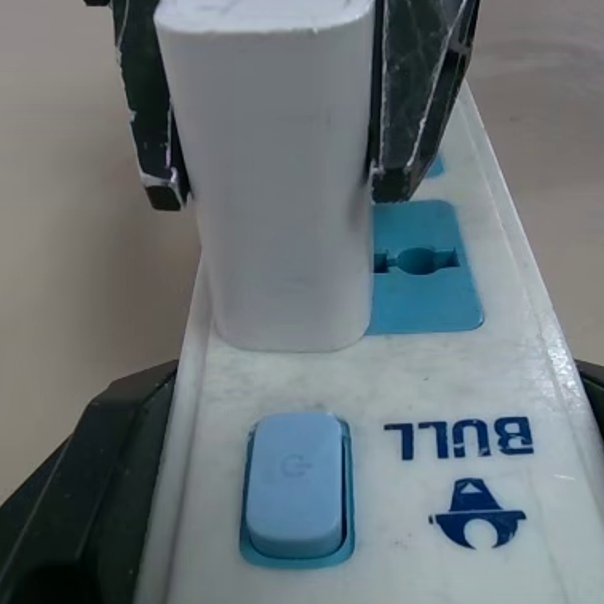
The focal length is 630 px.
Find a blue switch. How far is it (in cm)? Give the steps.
Position in the image: (298, 486)
Endpoints: (293, 558), (296, 412)
Apparent span = √((296 − 293)² + (558 − 412)²) = 146 px
True span ≈ 1.8 cm
Depth = focal length × true span ÷ apparent span = 630 × 1.8 ÷ 146 = 7.8 cm
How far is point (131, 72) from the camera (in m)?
0.077
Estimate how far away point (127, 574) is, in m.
0.068
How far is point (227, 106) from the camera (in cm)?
6.6
